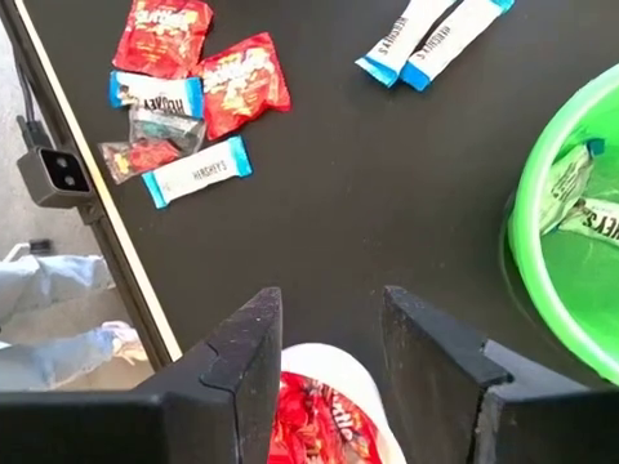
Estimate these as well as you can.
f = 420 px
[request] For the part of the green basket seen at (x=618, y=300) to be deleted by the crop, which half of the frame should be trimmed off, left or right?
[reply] Right.
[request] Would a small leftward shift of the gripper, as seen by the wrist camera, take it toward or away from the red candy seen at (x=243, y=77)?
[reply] Toward.
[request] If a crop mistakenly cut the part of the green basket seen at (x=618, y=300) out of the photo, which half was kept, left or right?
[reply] Left.
